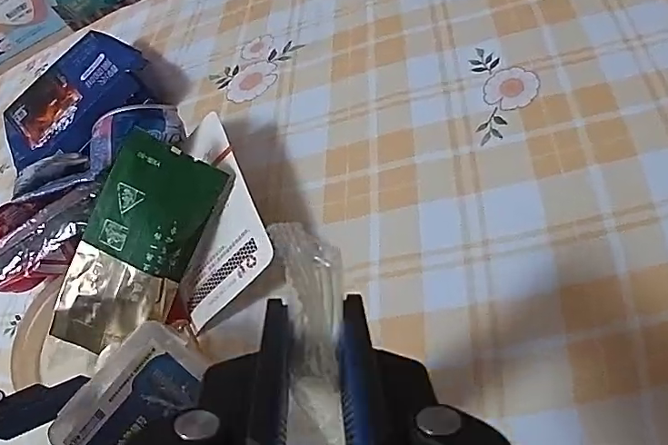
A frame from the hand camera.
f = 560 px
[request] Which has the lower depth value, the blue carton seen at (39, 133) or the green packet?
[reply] the green packet
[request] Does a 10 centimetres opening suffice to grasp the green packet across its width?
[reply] yes
